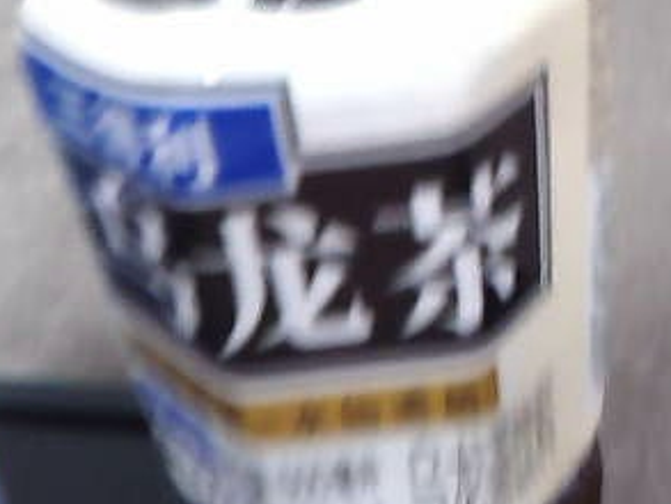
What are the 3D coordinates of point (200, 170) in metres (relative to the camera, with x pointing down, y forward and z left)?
(-0.008, 0.101, 0.013)

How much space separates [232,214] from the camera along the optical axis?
104 mm

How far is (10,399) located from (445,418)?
19.8 centimetres

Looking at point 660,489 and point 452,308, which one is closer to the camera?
point 452,308

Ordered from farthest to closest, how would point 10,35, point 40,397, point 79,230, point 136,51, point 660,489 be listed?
point 10,35
point 79,230
point 40,397
point 660,489
point 136,51

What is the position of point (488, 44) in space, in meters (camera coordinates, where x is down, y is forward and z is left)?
(-0.021, 0.101, -0.015)

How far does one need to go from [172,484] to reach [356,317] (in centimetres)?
16.4

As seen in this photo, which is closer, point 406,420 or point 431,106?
point 431,106

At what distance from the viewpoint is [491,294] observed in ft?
0.386

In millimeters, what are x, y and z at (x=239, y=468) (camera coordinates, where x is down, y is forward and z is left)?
(27, 133, 12)

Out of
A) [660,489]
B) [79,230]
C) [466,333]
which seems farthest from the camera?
[79,230]

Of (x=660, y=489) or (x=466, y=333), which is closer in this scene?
(x=466, y=333)

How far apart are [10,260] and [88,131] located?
25.6cm

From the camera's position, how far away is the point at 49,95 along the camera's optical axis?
108 millimetres

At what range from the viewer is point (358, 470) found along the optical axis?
131 mm

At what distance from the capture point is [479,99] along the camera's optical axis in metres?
0.101

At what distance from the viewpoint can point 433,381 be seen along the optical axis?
4.82 inches

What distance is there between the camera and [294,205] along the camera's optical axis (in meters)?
0.103

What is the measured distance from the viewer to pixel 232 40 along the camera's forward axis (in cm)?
9.7

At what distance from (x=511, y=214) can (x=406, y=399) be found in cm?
2.6

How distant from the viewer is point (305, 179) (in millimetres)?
101
